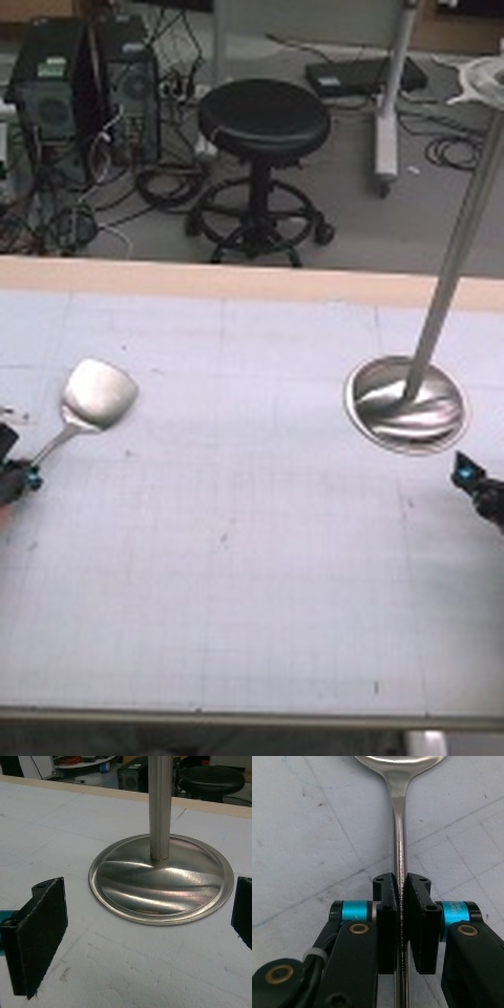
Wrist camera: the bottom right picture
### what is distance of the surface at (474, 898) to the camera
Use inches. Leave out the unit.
4.4

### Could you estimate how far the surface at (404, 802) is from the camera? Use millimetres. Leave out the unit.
129

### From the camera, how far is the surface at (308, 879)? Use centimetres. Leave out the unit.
12.2

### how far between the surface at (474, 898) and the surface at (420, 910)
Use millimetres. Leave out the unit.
49

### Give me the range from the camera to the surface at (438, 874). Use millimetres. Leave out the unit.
117

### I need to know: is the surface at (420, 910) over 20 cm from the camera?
nope

